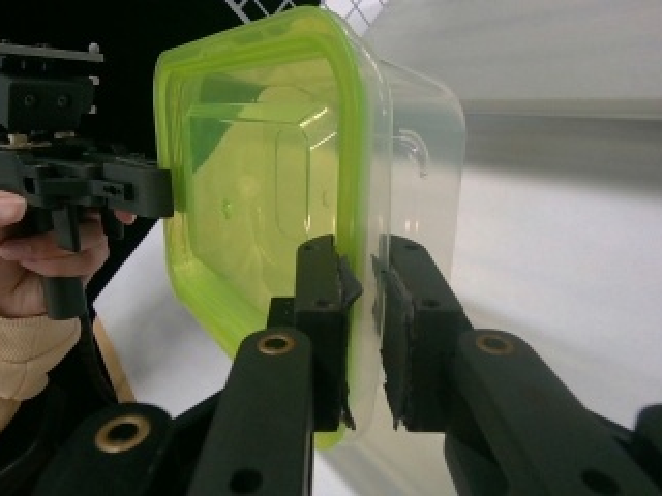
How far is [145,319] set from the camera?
1.368 feet

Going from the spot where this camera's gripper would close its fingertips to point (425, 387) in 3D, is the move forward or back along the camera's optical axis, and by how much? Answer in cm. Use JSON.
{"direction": "back", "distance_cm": 3.7}

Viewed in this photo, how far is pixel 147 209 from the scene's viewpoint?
213 mm

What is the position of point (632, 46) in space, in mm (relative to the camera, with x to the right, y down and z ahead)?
(146, -98, 219)

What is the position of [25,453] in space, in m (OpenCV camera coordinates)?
(-0.264, 0.178, 0.380)

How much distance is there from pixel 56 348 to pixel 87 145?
0.166m

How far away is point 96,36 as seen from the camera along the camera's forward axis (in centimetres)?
106.1

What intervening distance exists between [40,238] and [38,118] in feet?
0.221

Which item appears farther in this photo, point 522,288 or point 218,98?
point 522,288

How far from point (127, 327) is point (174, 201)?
0.881 feet

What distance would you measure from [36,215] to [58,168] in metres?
0.051

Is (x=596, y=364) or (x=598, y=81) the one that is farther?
(x=598, y=81)

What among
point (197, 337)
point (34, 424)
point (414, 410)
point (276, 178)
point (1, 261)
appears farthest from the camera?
point (34, 424)

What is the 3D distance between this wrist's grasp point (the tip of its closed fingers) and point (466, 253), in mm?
139

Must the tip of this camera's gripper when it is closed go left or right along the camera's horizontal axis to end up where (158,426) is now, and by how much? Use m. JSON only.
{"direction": "left", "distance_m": 0.027}

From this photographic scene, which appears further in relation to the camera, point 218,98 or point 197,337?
point 197,337

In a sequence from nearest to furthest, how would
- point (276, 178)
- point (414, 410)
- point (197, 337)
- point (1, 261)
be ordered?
point (414, 410) < point (276, 178) < point (1, 261) < point (197, 337)

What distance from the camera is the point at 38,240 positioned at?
0.254 meters

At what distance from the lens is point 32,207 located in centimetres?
25.1

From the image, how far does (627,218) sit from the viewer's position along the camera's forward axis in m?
0.193

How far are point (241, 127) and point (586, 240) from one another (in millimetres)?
156

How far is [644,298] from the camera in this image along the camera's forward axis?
0.174 meters

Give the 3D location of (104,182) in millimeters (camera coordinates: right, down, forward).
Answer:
(-110, -32, 216)

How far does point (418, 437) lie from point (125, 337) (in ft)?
1.068

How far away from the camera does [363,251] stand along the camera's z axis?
88 millimetres

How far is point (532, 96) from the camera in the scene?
0.243 metres

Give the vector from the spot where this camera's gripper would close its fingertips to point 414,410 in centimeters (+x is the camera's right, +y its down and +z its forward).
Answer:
(0.8, 2.1, -3.7)
